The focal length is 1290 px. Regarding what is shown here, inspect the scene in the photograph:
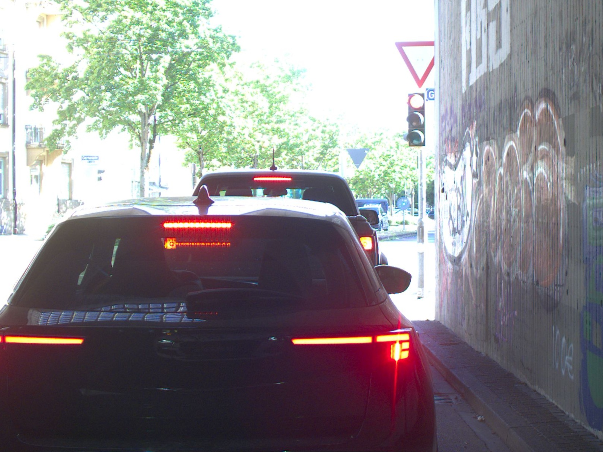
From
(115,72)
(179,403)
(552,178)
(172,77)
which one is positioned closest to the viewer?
(179,403)

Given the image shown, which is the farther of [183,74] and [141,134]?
[141,134]

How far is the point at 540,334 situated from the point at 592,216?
6.44ft

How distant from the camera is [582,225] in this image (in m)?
8.34

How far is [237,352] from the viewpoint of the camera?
169 inches

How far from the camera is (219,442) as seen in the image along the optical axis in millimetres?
4315

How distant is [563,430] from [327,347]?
14.1ft

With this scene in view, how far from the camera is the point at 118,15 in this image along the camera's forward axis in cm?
5972

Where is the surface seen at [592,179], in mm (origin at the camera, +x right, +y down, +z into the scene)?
(1830, -291, 8086)

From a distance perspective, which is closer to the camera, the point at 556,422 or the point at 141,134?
the point at 556,422

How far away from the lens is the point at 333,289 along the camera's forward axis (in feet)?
15.2

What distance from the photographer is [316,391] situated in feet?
14.5

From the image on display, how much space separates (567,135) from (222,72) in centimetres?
4747

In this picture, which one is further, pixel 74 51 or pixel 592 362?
pixel 74 51

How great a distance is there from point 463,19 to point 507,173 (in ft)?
11.3

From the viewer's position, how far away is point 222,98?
5819 centimetres

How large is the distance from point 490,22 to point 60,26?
54.5 meters

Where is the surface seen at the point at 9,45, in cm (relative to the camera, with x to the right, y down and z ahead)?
(-1347, -828, 5967)

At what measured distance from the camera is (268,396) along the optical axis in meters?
4.34

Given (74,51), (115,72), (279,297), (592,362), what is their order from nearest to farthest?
(279,297), (592,362), (115,72), (74,51)

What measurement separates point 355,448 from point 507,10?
750 cm

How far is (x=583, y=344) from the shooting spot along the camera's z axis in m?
8.34

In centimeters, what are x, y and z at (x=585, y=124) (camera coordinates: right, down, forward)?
(183, -65, 831)
